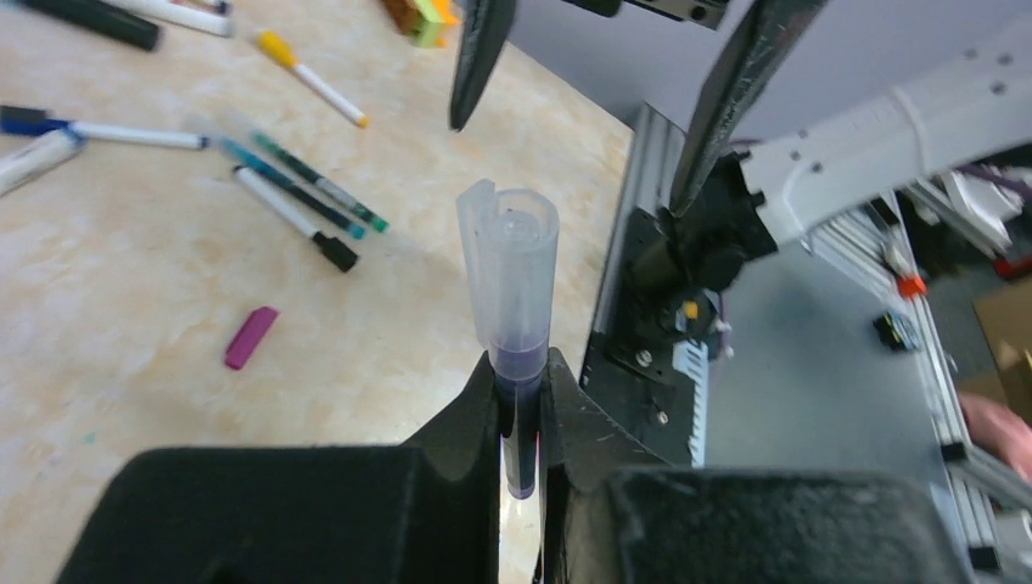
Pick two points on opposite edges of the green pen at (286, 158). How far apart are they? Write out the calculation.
True size ~ 14.2 cm
Edge pixels: (226, 115), (384, 230)
Apparent size = sqrt((384 - 226)**2 + (230 - 115)**2) = 195 px
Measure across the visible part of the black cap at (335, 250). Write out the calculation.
True size ~ 3.4 cm
Edge pixels: (317, 232), (352, 267)
Apparent size = sqrt((352 - 317)**2 + (267 - 232)**2) = 49 px
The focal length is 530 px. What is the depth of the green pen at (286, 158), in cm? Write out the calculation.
Depth = focal length * true size / apparent size = 530 * 14.2 / 195 = 38.6 cm
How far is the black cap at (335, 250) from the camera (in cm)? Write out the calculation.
Depth = focal length * true size / apparent size = 530 * 3.4 / 49 = 36.8 cm
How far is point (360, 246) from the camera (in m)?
0.39
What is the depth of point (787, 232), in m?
0.39
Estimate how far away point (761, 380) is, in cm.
54.6
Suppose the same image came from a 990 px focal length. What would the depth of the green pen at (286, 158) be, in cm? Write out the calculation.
Depth = focal length * true size / apparent size = 990 * 14.2 / 195 = 72.1 cm
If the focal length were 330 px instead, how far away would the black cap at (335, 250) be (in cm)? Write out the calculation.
Depth = focal length * true size / apparent size = 330 * 3.4 / 49 = 22.9 cm
